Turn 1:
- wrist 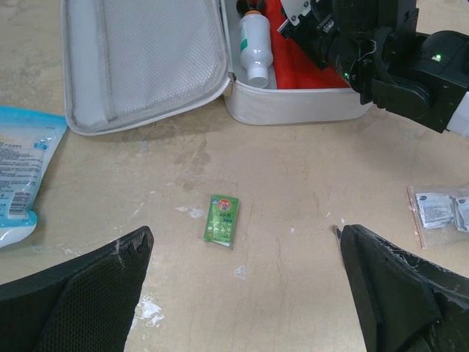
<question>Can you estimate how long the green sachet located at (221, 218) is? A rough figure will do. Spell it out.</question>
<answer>six centimetres</answer>
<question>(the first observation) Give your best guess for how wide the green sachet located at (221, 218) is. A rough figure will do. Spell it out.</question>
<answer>three centimetres</answer>
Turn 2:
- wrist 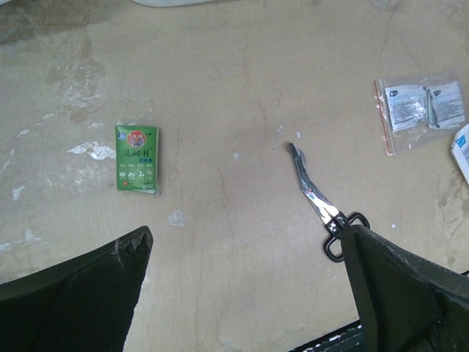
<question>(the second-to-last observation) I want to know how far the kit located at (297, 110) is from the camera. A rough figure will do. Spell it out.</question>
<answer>forty-two centimetres</answer>
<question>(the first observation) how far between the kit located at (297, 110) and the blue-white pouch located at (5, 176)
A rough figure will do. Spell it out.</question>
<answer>thirty-six centimetres</answer>
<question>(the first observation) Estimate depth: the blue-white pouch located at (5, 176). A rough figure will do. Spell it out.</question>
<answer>thirty-six centimetres</answer>
